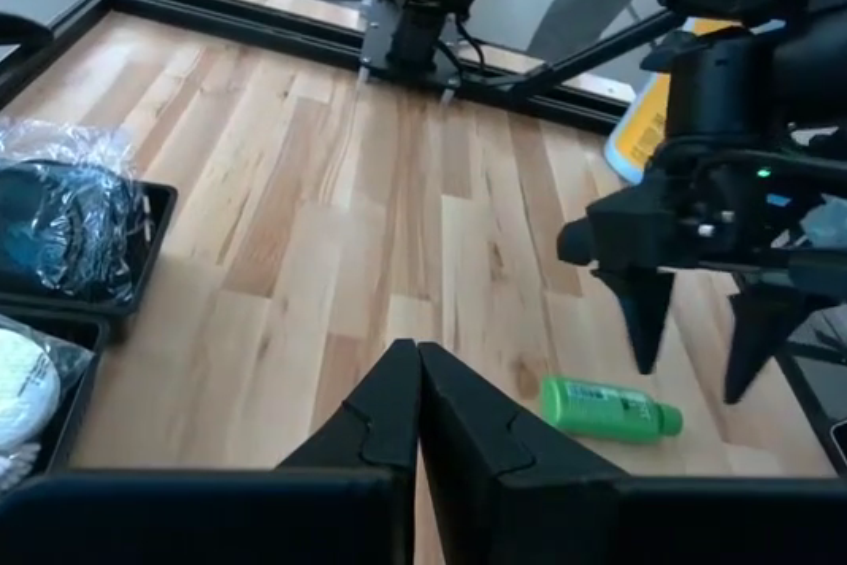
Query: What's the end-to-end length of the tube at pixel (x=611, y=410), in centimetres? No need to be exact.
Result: 11cm.
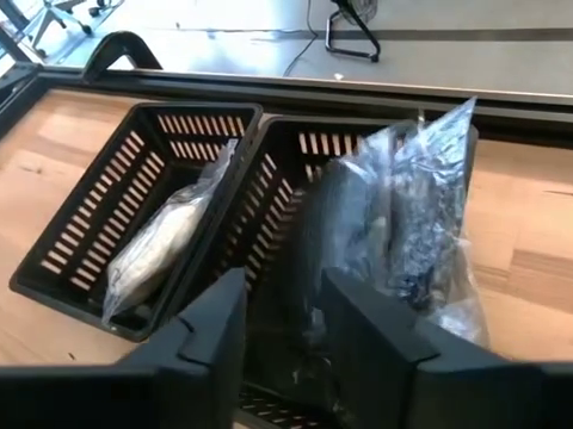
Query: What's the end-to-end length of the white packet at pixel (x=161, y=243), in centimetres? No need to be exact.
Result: 9cm.
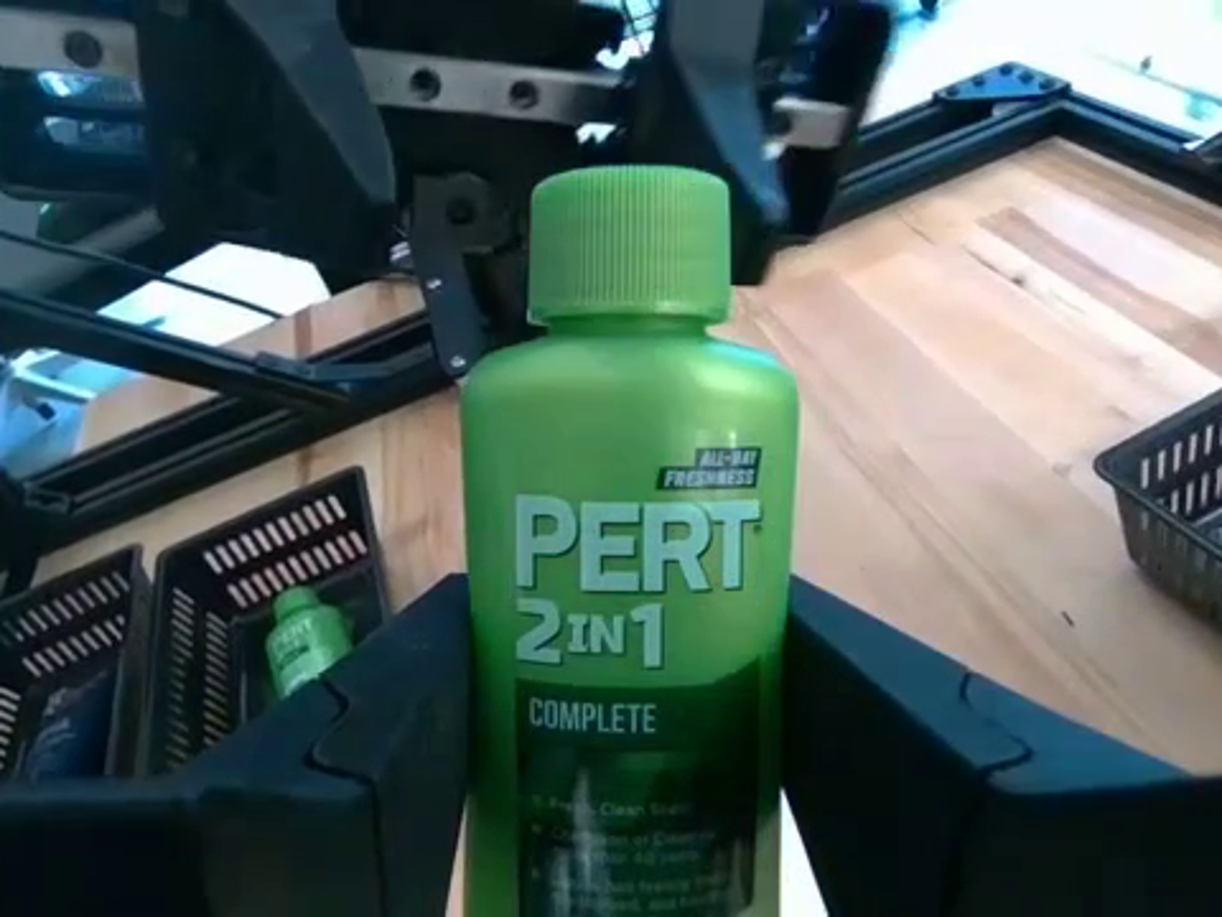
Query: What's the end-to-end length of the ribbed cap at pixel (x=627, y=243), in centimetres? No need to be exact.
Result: 2cm.
